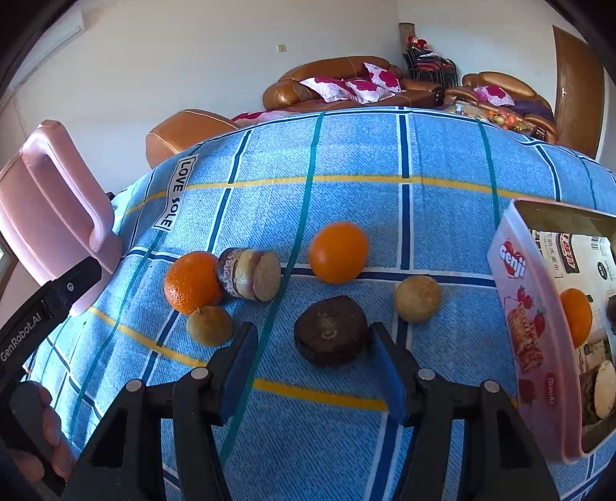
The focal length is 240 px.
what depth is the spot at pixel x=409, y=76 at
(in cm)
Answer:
The spot at pixel x=409, y=76 sits about 247.8 centimeters away.
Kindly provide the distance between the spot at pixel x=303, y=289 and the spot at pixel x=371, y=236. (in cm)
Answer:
Around 6.1 centimeters, point to point.
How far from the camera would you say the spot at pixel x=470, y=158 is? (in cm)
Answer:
Around 15.1 centimeters.
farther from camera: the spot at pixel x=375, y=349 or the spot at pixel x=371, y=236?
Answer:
the spot at pixel x=371, y=236
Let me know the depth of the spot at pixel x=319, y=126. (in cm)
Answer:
It's about 19.5 centimeters away.
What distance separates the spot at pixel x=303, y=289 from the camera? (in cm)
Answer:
Roughly 15.2 centimeters.
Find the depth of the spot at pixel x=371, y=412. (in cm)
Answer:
Close to 9.5 centimeters.
